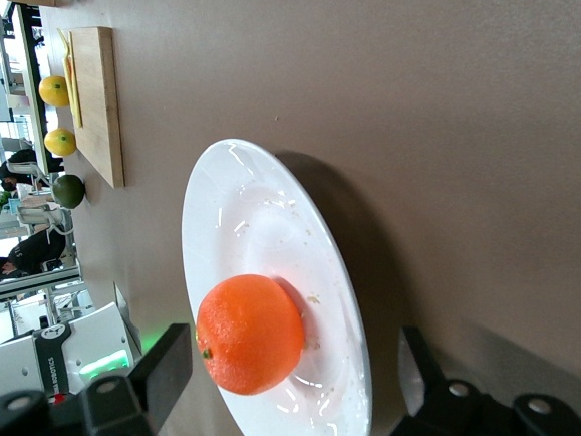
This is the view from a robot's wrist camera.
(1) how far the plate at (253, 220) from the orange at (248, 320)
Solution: That's roughly 7.7 centimetres.
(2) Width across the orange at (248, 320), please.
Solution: I'd estimate 6.3 centimetres.
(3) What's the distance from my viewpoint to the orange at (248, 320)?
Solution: Close to 22.9 centimetres.
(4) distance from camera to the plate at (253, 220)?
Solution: I'd say 28.2 centimetres.
